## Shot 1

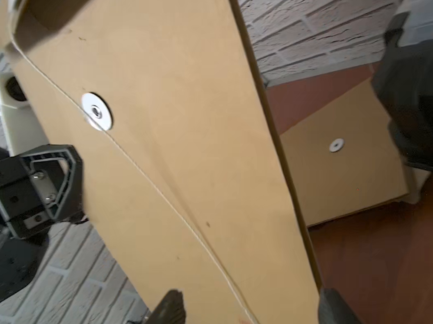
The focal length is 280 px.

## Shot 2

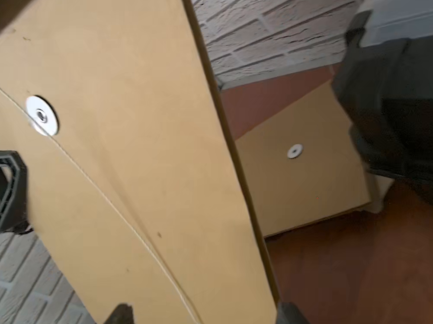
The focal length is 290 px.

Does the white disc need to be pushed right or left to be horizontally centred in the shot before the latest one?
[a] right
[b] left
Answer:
a
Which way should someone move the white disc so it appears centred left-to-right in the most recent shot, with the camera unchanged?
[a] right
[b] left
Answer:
a
